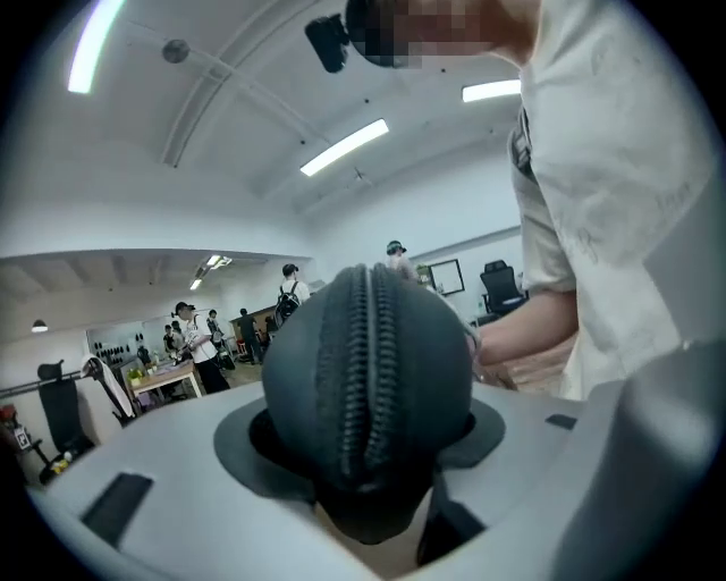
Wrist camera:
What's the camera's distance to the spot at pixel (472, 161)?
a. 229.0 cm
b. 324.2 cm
a. 229.0 cm
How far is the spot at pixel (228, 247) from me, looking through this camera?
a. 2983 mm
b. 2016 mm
b. 2016 mm
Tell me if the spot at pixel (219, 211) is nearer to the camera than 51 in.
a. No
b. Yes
a. No
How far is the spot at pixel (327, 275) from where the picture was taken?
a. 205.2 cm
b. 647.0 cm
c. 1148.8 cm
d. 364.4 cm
d. 364.4 cm
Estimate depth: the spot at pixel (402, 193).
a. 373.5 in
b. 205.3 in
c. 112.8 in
c. 112.8 in
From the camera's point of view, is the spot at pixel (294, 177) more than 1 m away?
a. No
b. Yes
b. Yes
